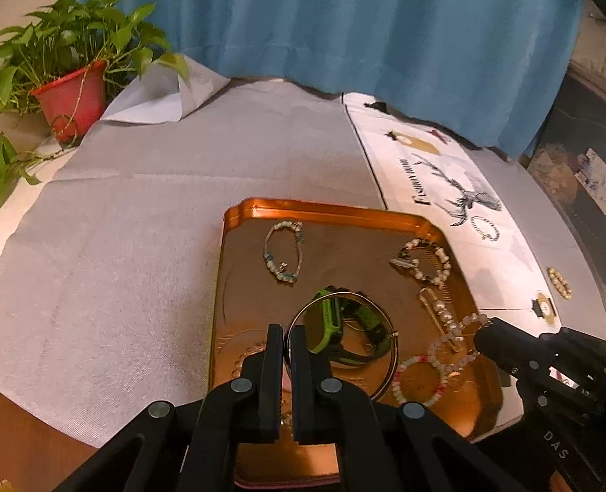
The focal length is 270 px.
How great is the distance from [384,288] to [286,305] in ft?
0.323

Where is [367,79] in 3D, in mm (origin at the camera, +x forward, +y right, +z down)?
(556, 163, -412)

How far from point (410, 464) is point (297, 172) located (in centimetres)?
33.9

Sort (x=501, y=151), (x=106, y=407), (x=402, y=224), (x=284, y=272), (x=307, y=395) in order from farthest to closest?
(x=501, y=151) > (x=402, y=224) > (x=284, y=272) > (x=106, y=407) > (x=307, y=395)

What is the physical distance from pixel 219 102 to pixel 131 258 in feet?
1.318

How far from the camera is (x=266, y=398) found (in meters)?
0.066

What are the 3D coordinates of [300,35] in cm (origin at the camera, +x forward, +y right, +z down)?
(46.5, 0.2, -47.5)

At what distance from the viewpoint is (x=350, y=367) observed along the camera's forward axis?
19.3cm

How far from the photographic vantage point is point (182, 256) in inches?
9.17

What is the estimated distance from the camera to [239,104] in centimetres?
48.1

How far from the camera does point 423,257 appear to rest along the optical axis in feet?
0.936

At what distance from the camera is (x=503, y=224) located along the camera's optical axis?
1.268 ft

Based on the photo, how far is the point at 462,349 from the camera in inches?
8.50

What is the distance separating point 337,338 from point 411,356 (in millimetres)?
85

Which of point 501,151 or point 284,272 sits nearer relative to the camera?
point 284,272

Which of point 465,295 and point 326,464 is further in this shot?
point 465,295

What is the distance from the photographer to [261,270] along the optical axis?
0.785 ft

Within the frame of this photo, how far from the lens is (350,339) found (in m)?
0.210

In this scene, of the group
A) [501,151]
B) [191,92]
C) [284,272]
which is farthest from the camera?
[501,151]

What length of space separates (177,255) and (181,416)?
19.7 centimetres

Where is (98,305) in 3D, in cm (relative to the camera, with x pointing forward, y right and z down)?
(18.3, -18.2, 5.0)

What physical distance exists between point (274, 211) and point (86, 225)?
223 millimetres

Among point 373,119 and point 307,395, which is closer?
point 307,395
